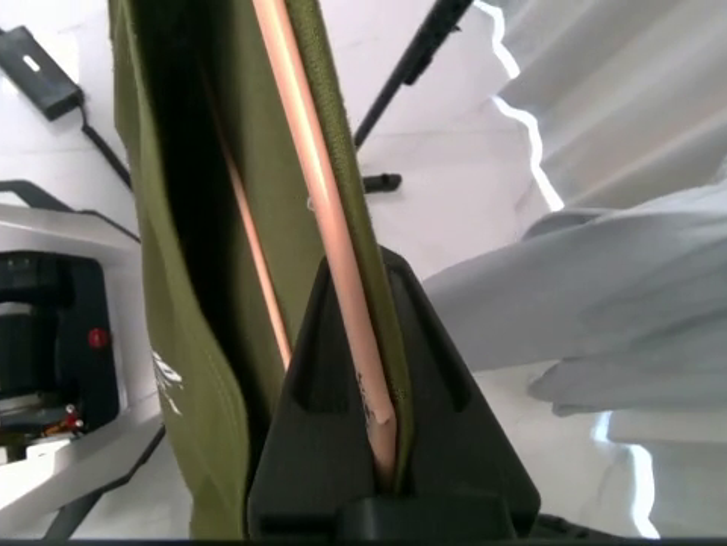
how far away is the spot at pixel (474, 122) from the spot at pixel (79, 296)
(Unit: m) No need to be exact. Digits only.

1.18

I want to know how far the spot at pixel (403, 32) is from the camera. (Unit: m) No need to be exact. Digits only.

1.49

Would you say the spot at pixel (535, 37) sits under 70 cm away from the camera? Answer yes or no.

no

